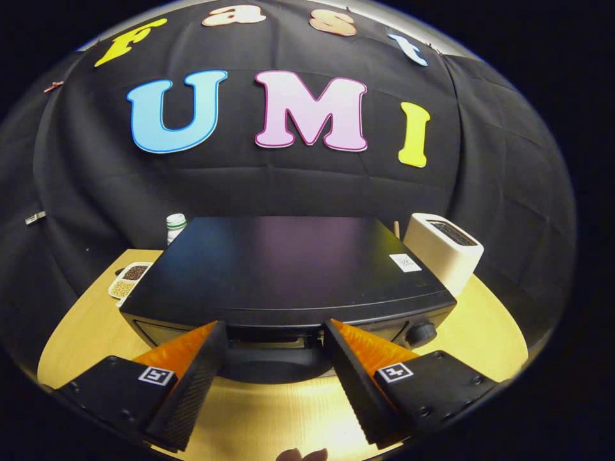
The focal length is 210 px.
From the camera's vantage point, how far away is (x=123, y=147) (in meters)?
0.411

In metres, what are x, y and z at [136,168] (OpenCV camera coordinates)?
(-0.516, -0.232, 0.462)

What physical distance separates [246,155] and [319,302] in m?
0.535

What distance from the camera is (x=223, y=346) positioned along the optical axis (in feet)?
0.375

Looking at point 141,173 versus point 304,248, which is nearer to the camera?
point 304,248

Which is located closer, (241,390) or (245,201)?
(241,390)

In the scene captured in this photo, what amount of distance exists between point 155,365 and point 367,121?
773 millimetres

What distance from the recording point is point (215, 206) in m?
0.598

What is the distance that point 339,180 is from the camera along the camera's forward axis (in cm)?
65.7

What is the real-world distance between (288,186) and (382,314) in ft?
1.771

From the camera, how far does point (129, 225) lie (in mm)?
525

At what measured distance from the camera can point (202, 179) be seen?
550 mm

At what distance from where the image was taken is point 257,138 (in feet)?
1.764

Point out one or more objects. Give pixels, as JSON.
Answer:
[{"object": "tabletop", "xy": [271, 410]}]

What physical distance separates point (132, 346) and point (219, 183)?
1.758 ft

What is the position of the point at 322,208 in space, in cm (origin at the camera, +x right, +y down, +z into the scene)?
(5.1, -8.3, 68.7)

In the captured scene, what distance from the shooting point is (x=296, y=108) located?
20.49 inches

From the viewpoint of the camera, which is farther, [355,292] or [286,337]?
[355,292]
